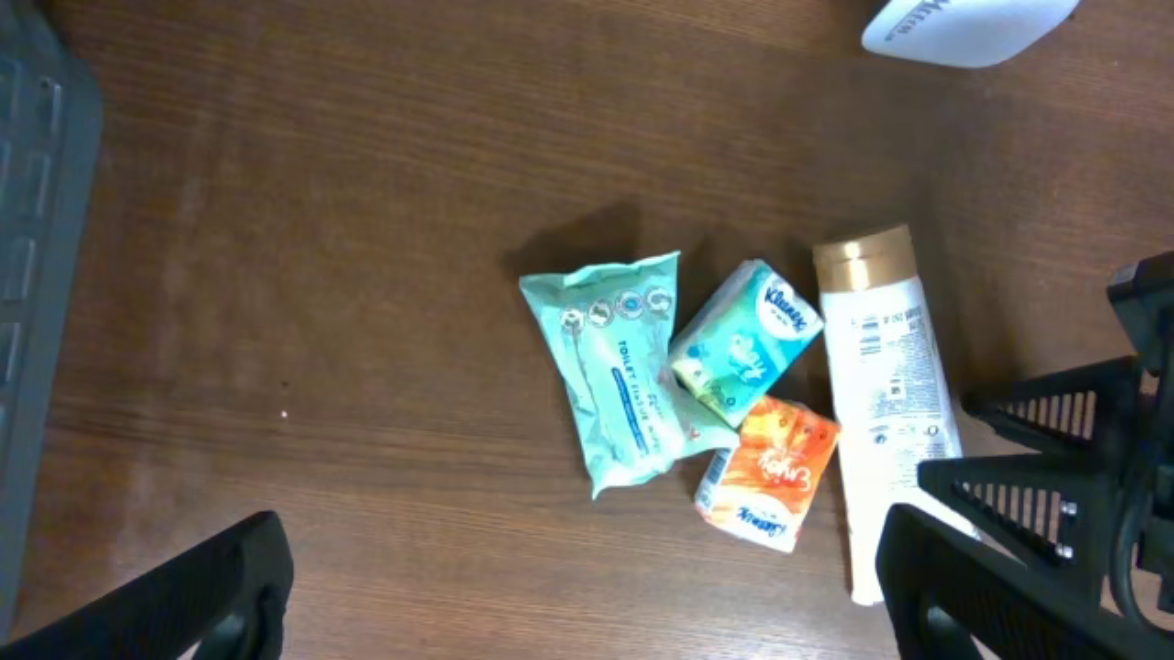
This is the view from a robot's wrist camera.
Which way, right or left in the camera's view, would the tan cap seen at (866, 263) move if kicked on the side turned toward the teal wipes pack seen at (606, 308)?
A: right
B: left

A

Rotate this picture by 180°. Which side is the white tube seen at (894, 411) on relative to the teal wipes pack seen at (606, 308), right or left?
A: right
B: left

B

